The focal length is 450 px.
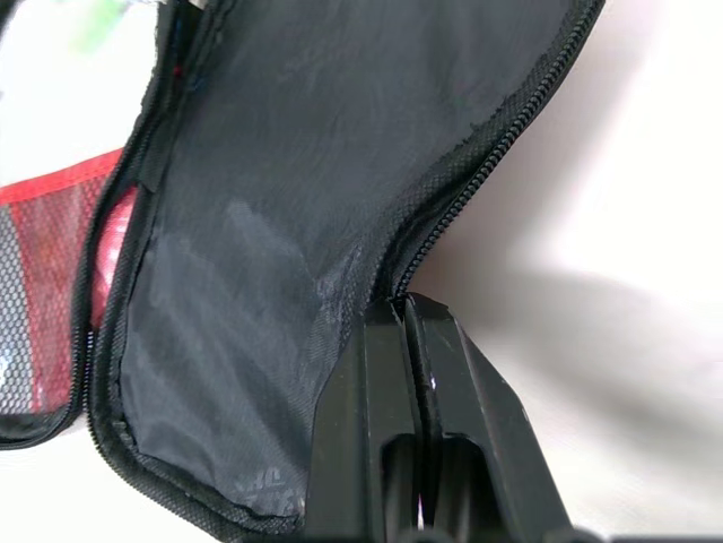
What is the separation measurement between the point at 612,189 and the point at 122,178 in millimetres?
176

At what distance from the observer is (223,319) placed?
14.2 centimetres

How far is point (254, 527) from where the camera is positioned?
0.120m

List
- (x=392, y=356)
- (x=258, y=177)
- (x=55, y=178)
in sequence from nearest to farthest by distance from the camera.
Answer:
(x=392, y=356)
(x=258, y=177)
(x=55, y=178)

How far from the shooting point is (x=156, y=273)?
0.167m

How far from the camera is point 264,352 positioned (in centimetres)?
12.9

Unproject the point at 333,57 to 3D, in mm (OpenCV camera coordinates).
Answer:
(-8, -74, 153)

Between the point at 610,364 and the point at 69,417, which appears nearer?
the point at 610,364

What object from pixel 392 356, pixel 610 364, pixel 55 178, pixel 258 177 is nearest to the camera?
pixel 392 356

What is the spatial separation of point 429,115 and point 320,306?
6.0 centimetres

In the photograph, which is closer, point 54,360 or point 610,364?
point 610,364

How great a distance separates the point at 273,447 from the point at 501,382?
0.073 meters

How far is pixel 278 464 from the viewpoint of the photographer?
0.384 feet

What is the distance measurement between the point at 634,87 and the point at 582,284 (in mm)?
57

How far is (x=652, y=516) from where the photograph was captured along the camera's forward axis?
0.332 feet

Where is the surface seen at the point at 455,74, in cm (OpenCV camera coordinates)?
(2.7, -5.4, 12.1)

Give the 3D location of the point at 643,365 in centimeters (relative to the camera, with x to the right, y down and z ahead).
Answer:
(7.0, 2.3, 10.8)

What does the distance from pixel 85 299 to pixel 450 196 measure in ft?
0.503

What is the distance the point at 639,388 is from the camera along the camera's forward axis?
107 mm

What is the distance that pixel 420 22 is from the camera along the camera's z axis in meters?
0.135

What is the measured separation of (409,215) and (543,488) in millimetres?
56

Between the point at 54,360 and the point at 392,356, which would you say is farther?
the point at 54,360

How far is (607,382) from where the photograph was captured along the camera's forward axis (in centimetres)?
11.0
